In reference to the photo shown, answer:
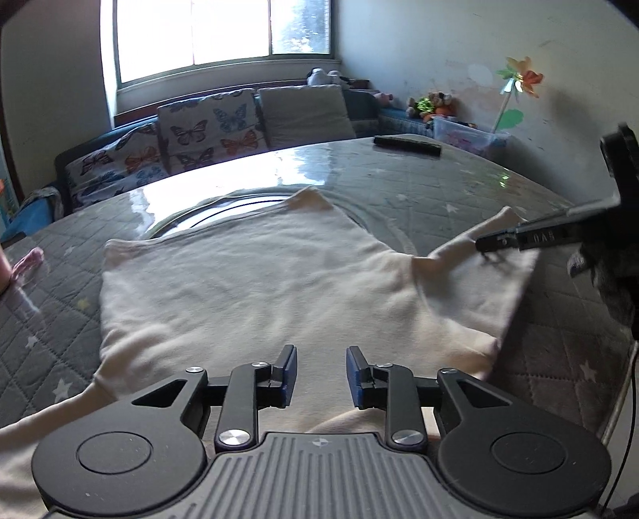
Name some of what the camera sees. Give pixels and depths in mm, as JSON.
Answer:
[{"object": "grey quilted table", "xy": [459, 191], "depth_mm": 419}, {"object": "raised sleeve", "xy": [477, 258], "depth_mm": 271}, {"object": "dark remote", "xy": [407, 144], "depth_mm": 610}, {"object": "cream shirt", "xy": [255, 288], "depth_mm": 248}]

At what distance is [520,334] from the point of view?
0.659 feet

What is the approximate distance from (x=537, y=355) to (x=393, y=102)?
2386 millimetres

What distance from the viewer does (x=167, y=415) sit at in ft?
0.21

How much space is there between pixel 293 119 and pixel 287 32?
1.37 m

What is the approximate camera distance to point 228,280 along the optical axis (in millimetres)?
256

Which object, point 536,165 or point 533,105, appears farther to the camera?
point 536,165

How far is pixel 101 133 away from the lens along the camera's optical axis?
129.0 centimetres

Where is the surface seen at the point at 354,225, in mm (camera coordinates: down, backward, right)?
(-61, -323, 36)

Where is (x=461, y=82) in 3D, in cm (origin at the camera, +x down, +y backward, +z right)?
(-128.1, -144.1, 89.5)

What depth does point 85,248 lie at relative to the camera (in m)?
0.31

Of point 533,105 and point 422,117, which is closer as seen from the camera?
point 533,105

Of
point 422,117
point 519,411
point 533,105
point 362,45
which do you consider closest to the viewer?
point 519,411

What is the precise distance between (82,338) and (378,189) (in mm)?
412

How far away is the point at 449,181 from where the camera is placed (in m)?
0.45

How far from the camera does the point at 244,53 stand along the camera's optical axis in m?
2.00

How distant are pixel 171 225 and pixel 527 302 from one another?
0.41m

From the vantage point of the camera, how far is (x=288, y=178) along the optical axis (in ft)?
1.47
